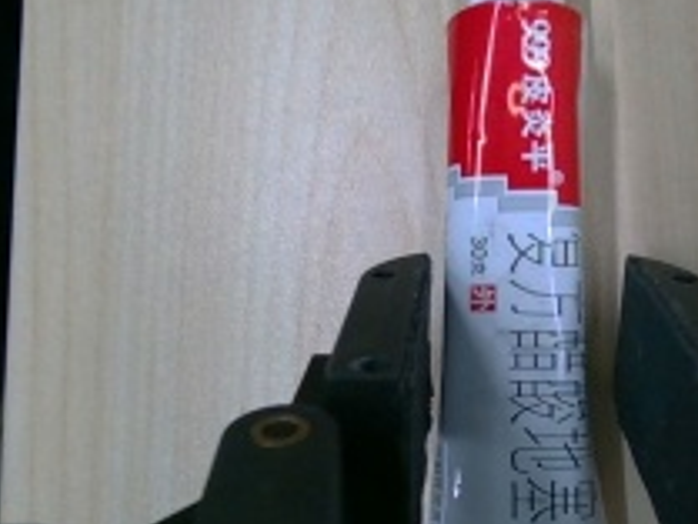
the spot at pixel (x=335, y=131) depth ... 5.1 in
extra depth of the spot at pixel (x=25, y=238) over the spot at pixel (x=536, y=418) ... 1.9 in
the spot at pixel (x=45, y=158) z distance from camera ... 5.7 in
